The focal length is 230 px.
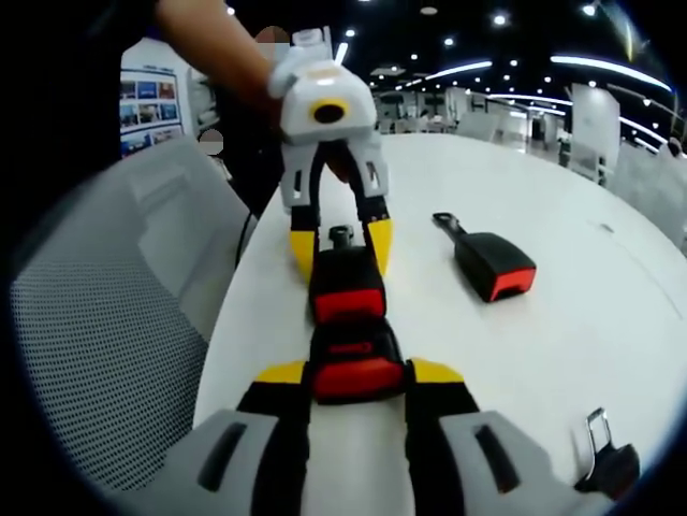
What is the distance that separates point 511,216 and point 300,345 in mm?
313

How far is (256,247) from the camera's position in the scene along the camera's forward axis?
26.5cm

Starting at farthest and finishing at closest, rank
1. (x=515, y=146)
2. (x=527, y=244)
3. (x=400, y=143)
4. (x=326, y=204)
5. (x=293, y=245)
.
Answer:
(x=515, y=146) > (x=400, y=143) > (x=326, y=204) > (x=527, y=244) > (x=293, y=245)

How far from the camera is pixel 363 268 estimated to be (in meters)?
0.159

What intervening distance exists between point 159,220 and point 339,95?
20.7cm

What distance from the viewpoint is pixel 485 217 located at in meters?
0.263

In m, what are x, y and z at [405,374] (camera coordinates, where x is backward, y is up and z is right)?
(-0.101, -0.056, 0.027)

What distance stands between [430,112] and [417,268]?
6.652m

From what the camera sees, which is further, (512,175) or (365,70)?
(365,70)

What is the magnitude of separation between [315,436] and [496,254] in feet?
0.575

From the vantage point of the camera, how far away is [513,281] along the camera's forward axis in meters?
0.137

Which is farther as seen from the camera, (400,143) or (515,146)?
(515,146)

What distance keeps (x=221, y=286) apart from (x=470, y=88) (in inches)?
274.10

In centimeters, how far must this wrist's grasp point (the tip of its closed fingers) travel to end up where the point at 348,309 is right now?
3.6

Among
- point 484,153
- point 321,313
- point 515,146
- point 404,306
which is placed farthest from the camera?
point 515,146

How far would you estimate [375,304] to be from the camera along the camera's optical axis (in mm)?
138

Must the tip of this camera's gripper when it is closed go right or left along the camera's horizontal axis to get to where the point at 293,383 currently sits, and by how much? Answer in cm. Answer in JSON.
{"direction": "left", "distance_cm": 2.8}

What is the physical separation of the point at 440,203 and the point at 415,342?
0.791 feet

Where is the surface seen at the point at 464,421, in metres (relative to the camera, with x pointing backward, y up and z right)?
(-0.050, -0.049, 0.035)

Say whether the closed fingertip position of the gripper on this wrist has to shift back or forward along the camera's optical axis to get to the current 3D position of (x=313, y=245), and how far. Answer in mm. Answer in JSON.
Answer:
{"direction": "forward", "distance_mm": 57}

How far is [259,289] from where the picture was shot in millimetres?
198

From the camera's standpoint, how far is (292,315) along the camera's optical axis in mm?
168

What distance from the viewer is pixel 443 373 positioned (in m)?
0.085

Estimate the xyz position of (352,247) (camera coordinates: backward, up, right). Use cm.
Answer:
(-19.2, 1.3, 0.1)

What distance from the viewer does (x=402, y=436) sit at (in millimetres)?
87

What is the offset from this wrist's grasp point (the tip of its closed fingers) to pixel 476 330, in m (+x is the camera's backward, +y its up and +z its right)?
(-0.008, 0.016, 0.081)
